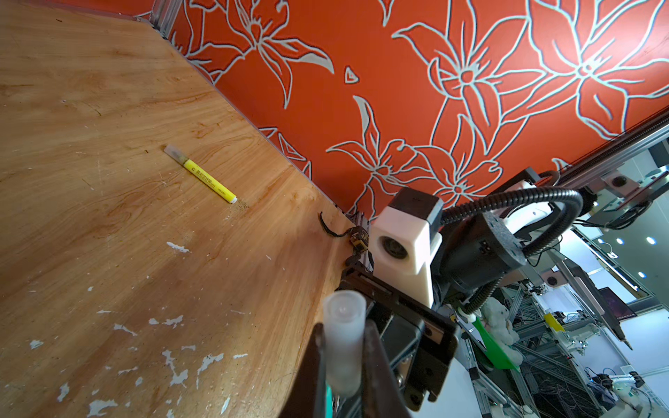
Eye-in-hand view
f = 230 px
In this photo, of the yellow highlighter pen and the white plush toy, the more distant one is the white plush toy.
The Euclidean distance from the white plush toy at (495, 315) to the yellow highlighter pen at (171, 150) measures 57.5 inches.
